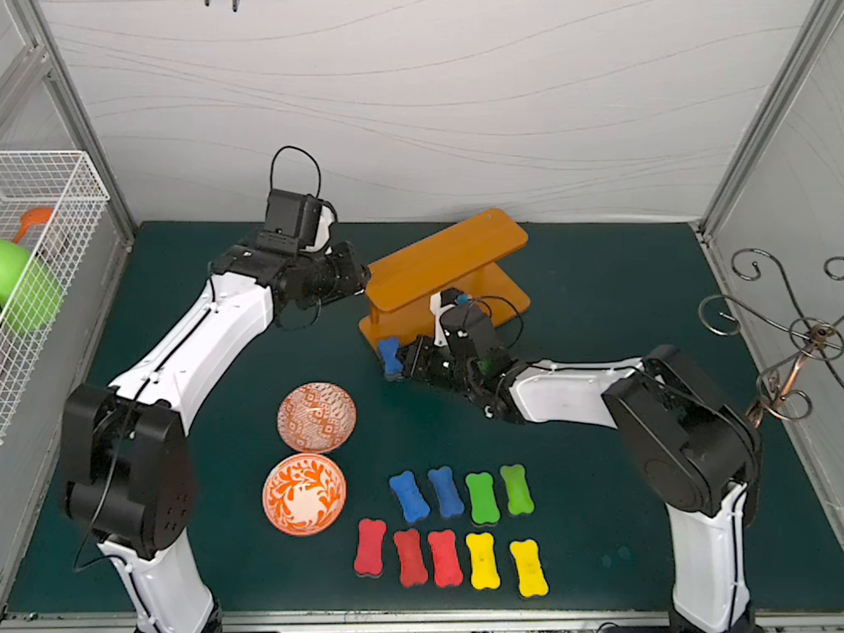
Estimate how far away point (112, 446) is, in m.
0.532
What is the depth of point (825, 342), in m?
0.681
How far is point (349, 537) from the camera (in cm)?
84.0
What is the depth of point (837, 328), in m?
0.694
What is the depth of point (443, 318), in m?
0.819
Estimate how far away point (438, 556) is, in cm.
82.4
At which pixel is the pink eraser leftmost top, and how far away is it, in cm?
(370, 559), 82.2 cm
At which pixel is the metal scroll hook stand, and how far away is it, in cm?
(783, 391), 72.3 cm
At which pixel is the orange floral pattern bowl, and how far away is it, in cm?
(304, 495), 88.6 cm
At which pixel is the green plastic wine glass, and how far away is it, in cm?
(6, 277), 64.2 cm
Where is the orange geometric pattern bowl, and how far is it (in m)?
(314, 417), 0.959 m
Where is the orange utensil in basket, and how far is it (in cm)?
(32, 217), 78.7 cm
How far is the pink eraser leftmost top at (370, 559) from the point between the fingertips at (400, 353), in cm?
30.8
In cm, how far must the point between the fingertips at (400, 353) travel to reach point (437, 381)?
12.2
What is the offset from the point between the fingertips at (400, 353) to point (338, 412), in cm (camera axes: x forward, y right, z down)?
-2.8, -9.7, 9.0
